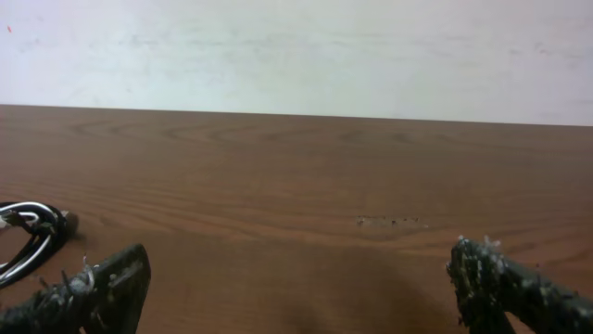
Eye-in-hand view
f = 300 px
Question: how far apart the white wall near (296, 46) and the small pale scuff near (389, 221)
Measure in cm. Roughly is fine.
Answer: 35

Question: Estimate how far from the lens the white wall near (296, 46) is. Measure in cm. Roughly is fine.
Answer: 54

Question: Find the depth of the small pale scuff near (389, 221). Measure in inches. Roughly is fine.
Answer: 14

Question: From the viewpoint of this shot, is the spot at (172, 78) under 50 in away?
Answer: Yep

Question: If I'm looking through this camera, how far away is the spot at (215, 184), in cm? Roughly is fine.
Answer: 41

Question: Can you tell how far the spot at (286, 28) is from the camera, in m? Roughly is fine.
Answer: 0.52

